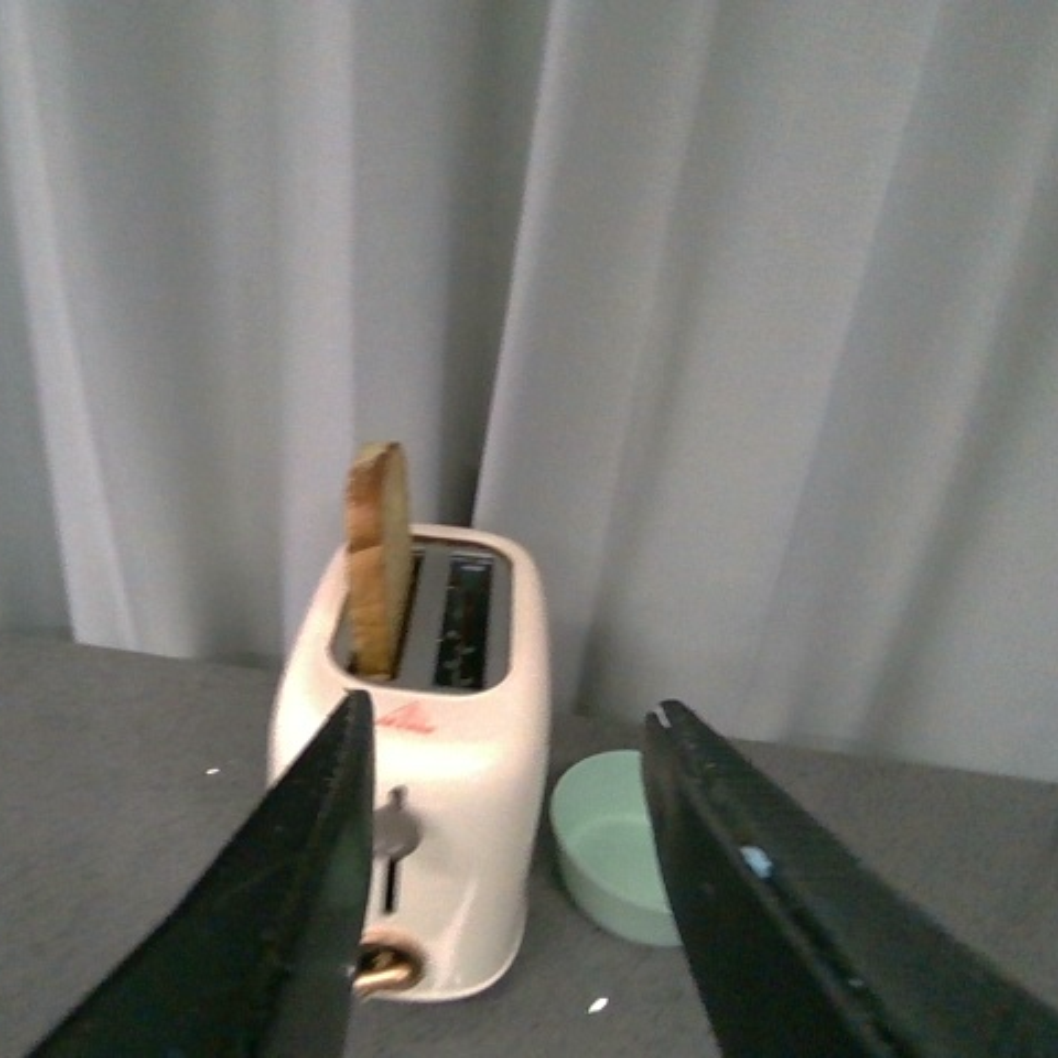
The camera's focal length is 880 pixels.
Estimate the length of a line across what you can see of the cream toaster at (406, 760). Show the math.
Real span ≈ 24.2 cm
Endpoints: (381, 993), (433, 526)
Span in the image = sqrt((433 - 381)^2 + (993 - 526)^2) = 470 px
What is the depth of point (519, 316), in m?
0.51
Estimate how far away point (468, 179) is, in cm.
48.8
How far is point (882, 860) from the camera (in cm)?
53.0
